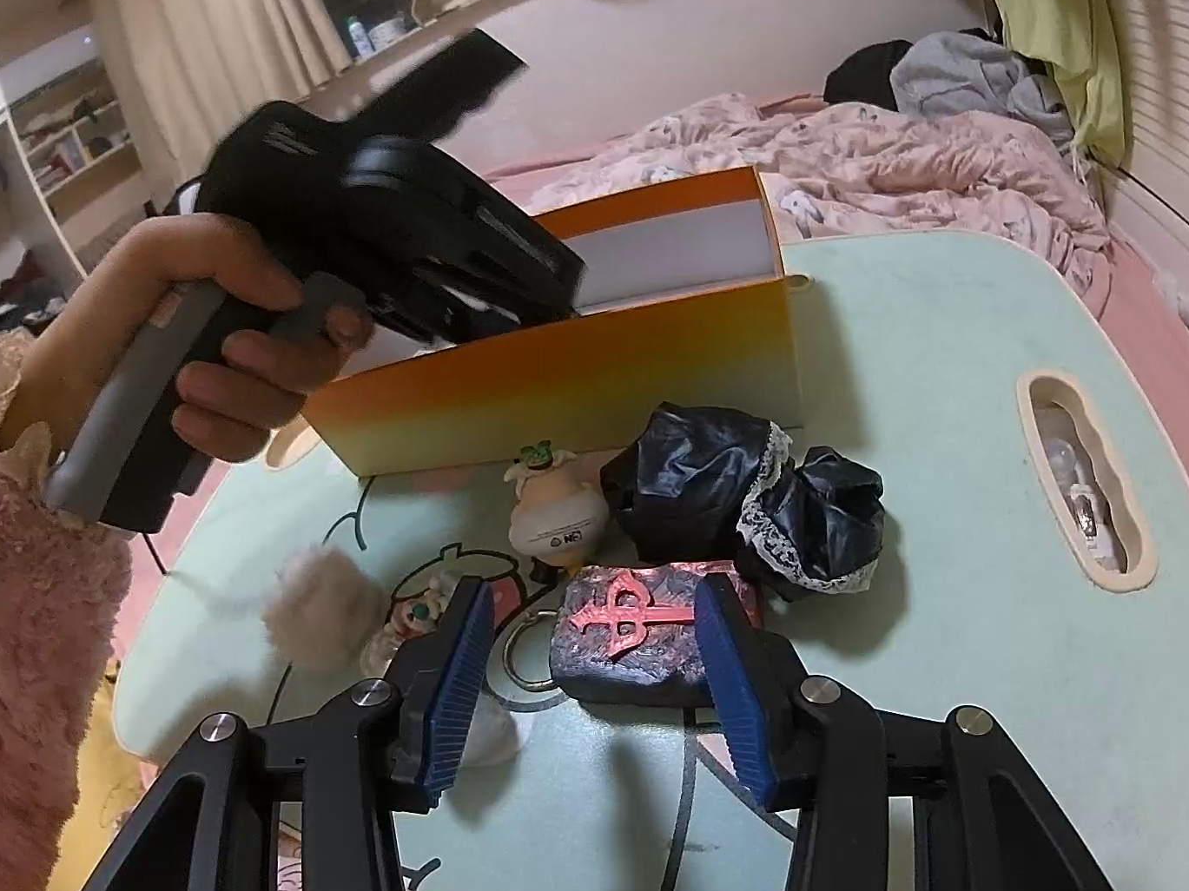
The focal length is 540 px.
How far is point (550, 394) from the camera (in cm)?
21.6
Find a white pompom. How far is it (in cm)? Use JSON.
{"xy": [325, 611], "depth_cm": 20.2}
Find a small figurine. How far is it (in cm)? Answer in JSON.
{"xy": [561, 513], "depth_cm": 18.4}
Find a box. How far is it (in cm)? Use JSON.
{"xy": [682, 301], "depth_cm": 17.7}
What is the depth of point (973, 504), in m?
0.162
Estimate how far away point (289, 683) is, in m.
0.200
